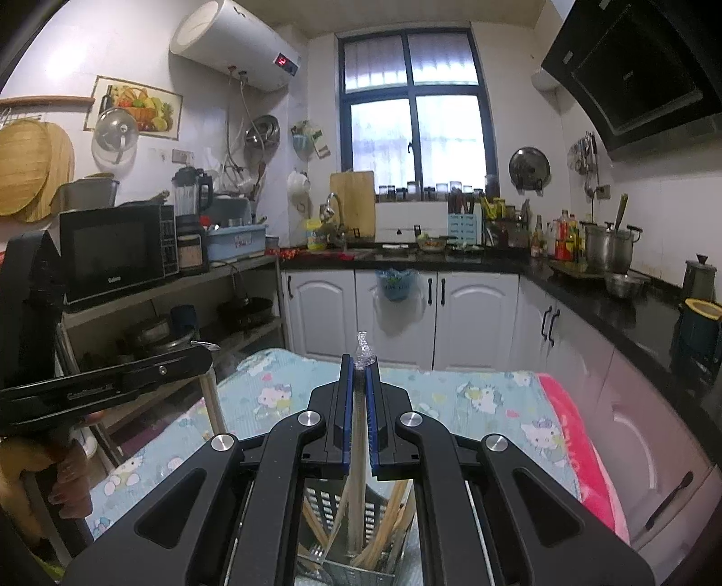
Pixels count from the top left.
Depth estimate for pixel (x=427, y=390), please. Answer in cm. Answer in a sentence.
Pixel (x=427, y=390) is at a depth of 56.5 cm.
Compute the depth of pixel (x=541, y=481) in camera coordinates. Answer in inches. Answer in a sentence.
Seen from the camera, pixel (x=541, y=481) lies at a depth of 1.9 in.
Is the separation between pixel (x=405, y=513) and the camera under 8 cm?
No.
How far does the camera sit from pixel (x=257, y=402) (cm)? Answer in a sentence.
The range from the camera to pixel (x=257, y=402) is 54.0 cm.
